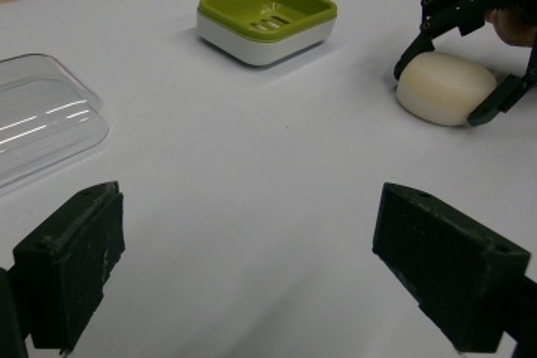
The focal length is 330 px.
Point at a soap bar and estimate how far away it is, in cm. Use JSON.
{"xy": [445, 84], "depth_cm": 25.0}
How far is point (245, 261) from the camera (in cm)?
17.2
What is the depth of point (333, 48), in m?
0.34
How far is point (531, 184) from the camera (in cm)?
23.3
